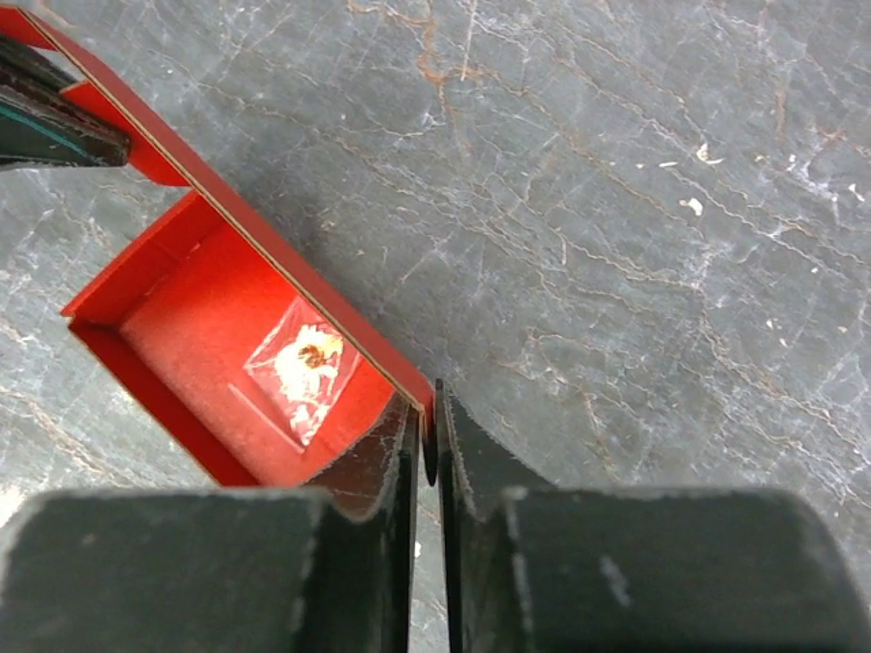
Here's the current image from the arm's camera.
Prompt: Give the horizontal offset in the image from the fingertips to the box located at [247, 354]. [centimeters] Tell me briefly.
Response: Approximately 7.7cm to the left.

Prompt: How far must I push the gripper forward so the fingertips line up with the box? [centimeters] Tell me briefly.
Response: Around 5.6cm to go.

